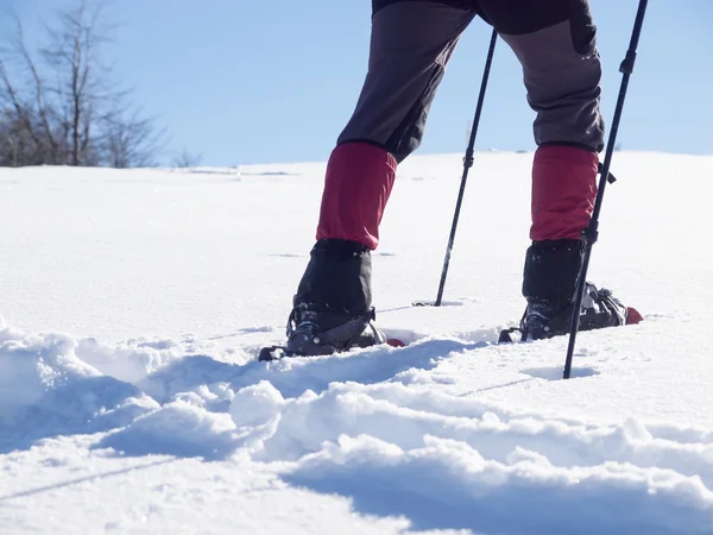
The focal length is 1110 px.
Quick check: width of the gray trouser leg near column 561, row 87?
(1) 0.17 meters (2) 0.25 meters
1
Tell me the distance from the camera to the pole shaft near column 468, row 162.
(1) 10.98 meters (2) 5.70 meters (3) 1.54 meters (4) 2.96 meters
4
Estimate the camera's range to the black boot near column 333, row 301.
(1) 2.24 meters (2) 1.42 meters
1
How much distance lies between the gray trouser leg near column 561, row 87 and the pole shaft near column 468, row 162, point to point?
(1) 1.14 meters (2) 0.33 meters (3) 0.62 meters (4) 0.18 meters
3
